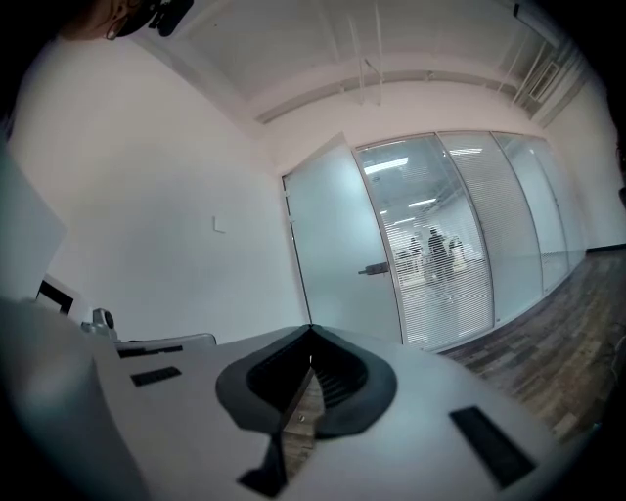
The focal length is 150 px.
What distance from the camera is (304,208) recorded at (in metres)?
1.52

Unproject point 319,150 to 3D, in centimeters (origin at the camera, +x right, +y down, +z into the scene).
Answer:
(6.9, -103.1, 135.4)

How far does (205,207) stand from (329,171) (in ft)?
3.57

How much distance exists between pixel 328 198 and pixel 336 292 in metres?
0.88

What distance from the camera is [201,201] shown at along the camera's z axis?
0.66 m

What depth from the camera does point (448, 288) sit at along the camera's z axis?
108.8cm

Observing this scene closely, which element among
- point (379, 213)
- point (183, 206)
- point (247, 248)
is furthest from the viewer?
point (379, 213)

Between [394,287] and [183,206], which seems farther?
[394,287]

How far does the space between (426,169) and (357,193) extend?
92.3 centimetres

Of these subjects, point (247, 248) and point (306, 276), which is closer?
point (247, 248)

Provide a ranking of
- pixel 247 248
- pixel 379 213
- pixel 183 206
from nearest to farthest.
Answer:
pixel 183 206, pixel 247 248, pixel 379 213

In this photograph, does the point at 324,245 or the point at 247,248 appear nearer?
the point at 247,248

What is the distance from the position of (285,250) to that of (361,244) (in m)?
0.74

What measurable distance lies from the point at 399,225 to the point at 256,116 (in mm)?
2359

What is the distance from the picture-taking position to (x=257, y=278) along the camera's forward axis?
0.97 m

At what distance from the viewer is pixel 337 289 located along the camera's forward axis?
4.376 feet

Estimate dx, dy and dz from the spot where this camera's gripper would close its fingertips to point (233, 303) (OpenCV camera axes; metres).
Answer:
(-0.424, 0.240, 0.612)

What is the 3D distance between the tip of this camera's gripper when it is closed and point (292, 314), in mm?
1301

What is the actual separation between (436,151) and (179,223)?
2307 mm

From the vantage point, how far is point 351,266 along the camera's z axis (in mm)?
1209

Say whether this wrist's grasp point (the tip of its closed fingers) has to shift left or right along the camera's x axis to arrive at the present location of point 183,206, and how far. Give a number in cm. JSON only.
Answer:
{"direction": "left", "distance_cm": 60.9}

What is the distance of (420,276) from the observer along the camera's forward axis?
1192 millimetres

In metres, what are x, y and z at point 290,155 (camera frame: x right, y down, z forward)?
(-0.289, -1.209, 1.679)

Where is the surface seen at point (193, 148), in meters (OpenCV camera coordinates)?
(-0.699, -0.595, 0.617)

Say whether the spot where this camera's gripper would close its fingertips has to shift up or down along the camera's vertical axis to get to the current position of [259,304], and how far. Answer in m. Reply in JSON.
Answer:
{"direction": "down", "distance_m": 0.310}

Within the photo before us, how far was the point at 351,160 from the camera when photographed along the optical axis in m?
1.14

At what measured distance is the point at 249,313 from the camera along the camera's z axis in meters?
0.81
